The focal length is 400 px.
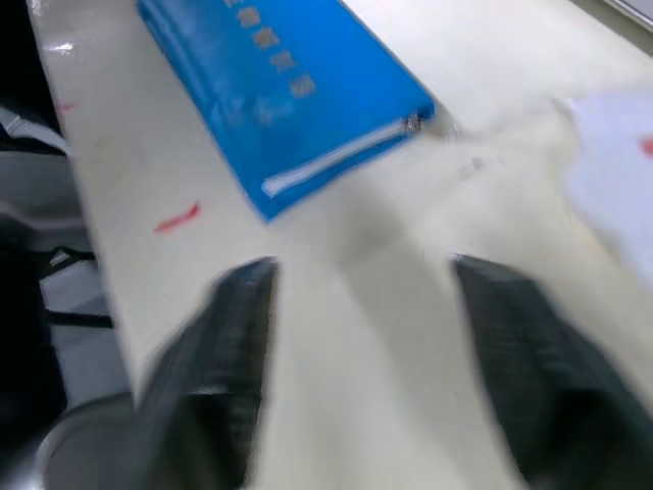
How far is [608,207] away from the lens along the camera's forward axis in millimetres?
150

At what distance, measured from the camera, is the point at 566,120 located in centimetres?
16.8

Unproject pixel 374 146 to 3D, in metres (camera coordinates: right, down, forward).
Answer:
(0.020, -0.040, 0.164)

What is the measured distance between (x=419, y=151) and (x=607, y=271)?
8.3 cm

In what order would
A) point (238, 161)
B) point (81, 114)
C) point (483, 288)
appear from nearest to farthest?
point (483, 288) < point (238, 161) < point (81, 114)

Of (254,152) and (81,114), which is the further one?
(81,114)

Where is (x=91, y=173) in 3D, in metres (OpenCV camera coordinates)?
(-0.107, -0.032, 0.179)

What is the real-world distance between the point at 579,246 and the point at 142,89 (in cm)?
20.8

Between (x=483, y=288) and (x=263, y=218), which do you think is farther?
(x=263, y=218)

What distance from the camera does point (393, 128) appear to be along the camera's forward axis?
0.161 m

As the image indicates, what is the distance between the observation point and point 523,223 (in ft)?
0.498

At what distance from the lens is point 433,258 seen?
0.150m

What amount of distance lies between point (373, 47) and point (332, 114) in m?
0.042

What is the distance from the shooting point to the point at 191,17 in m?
0.189

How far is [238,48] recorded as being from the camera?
7.03 inches

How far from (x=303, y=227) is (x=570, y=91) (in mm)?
132

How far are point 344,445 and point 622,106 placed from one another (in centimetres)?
17.7

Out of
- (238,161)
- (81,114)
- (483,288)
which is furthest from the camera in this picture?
(81,114)

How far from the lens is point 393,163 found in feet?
0.552

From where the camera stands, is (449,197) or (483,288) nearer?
(483,288)

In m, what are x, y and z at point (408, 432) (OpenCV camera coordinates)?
(0.025, 0.058, 0.123)

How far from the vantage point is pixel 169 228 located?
164 mm

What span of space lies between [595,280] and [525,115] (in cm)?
7.5
